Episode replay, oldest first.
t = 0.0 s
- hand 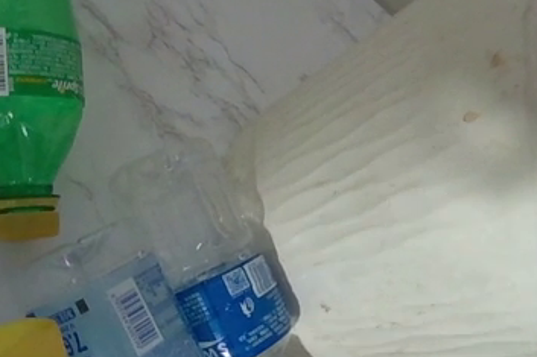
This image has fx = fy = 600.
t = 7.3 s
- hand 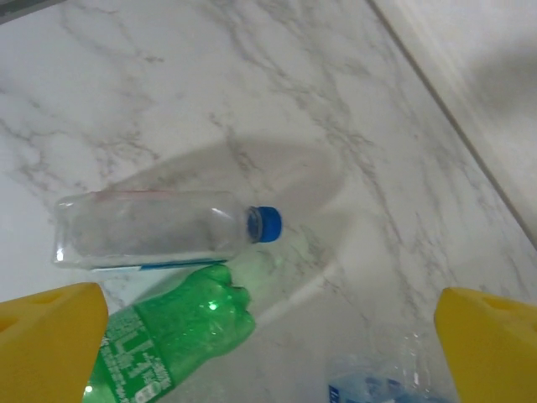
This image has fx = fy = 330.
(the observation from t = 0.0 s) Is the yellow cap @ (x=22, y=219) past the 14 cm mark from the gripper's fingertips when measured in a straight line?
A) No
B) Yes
B) Yes
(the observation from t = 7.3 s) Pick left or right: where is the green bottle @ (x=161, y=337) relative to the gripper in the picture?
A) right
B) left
B) left
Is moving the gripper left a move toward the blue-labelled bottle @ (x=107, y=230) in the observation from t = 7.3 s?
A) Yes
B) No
A) Yes
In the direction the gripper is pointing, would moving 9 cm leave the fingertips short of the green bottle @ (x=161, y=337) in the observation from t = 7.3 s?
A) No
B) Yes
A) No
